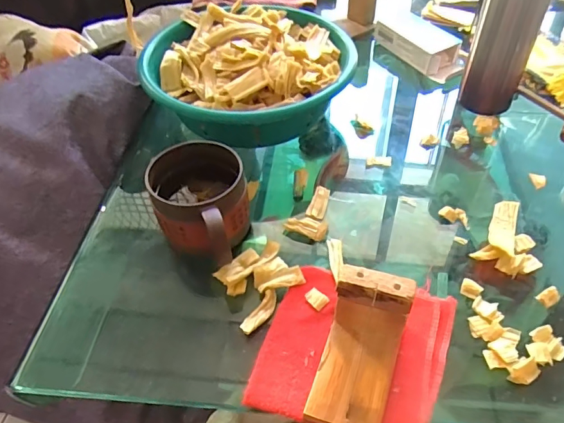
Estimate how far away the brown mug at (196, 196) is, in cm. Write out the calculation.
Opposite edges: (218, 143), (218, 266)
Real size ≈ 12.7 cm
Apparent size = 266 - 143 = 123 px
Focal length ≈ 460 px
Distance = focal length × real size / apparent size = 460 × 12.7 / 123 = 47.5 cm
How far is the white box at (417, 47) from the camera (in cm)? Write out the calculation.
Opposite edges: (376, 22), (461, 69)
Real size ≈ 15.1 cm
Apparent size = √((461 - 376)² + (69 - 22)²) = 97 px
Distance = focal length × real size / apparent size = 460 × 15.1 / 97 = 71.6 cm
